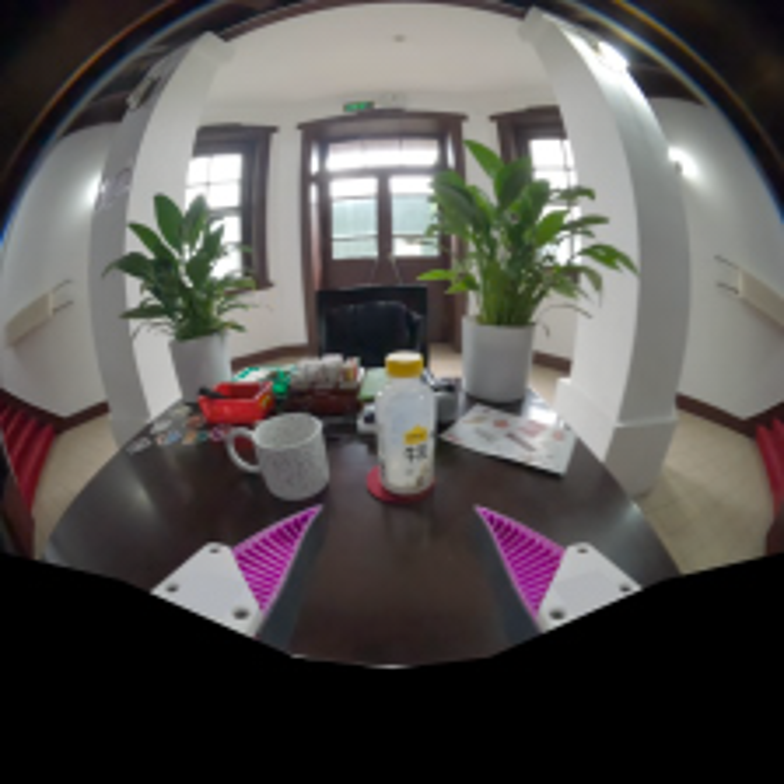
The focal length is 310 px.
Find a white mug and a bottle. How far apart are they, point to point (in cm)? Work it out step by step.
White mug: pixel (288, 463), depth: about 33.8 cm
Bottle: pixel (407, 404), depth: about 31.6 cm
Difference across the image: about 15.4 cm
Depth difference = 33.8 - 31.6 = 2.2 cm
Straight-line distance = sqrt(difference across the image^2 + depth difference^2) = sqrt(15.4^2 + 2.2^2) = 15.6 cm
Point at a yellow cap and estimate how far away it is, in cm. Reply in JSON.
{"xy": [400, 362], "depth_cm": 31.0}
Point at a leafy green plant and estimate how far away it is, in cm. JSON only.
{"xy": [180, 292], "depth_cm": 51.6}
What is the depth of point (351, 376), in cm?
62.1
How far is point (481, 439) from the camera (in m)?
0.482
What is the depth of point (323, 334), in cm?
115.7
